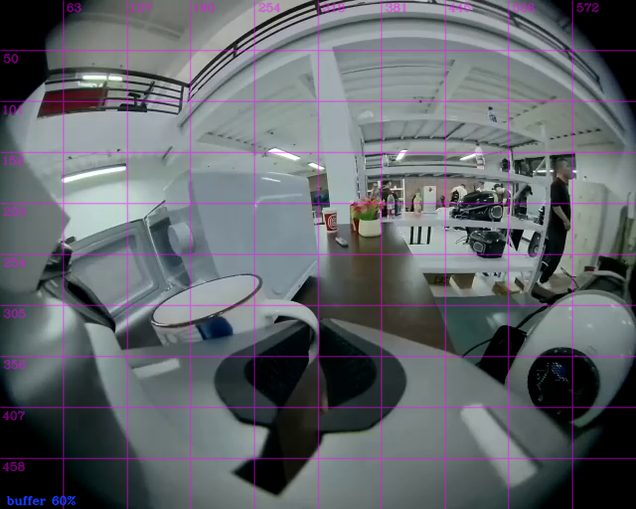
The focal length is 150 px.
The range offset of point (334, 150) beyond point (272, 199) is 73.0 cm.
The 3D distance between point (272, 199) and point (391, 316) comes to 27.3 cm.
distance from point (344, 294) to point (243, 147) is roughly 385.1 cm
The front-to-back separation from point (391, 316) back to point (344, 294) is 7.7 cm.
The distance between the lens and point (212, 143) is 207.9 cm.
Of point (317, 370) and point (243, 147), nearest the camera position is point (317, 370).
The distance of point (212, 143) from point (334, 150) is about 267.5 cm.
